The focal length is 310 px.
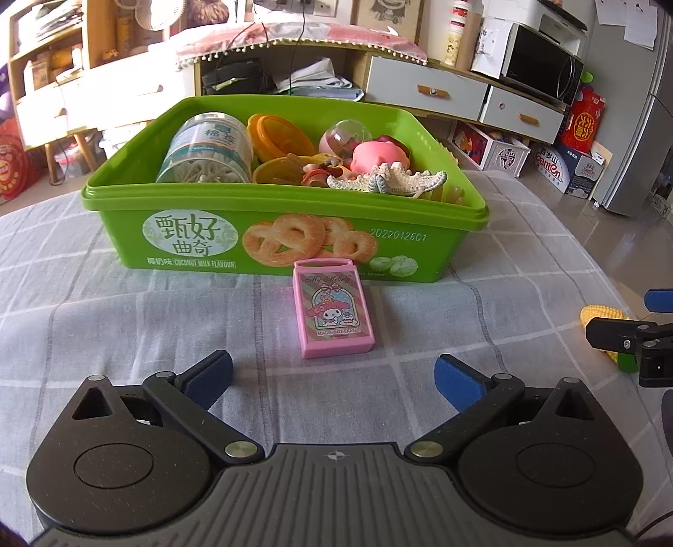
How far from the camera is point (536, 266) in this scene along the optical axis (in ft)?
0.82

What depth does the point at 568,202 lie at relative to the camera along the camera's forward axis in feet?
3.98

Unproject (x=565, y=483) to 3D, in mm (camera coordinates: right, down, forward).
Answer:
(43, 37, 38)

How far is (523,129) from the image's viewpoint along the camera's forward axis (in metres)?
1.07

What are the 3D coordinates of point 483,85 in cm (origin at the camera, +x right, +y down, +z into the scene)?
(56.0, -75.0, 91.6)

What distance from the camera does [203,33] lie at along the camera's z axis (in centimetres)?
70.1

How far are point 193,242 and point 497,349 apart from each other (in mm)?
202

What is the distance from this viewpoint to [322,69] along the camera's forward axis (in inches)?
33.92

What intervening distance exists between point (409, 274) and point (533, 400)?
0.14 metres

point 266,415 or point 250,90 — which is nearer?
point 266,415

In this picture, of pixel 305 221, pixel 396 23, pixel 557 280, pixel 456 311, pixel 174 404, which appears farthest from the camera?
pixel 396 23

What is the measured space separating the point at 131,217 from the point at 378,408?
17.3cm

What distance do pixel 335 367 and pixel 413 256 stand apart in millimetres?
85

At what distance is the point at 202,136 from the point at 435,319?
0.19 m

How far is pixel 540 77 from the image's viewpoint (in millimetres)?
857

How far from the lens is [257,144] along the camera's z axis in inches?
9.58

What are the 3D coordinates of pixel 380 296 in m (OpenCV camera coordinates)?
(0.028, 0.007, 0.196)

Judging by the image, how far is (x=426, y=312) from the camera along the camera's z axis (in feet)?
0.64

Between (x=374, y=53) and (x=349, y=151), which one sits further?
(x=374, y=53)

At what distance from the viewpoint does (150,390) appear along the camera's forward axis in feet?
0.27

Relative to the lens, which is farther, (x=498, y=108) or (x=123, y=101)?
(x=498, y=108)

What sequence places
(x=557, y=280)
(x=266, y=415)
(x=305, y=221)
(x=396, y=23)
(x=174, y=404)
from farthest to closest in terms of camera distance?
(x=396, y=23) > (x=557, y=280) > (x=305, y=221) > (x=266, y=415) > (x=174, y=404)
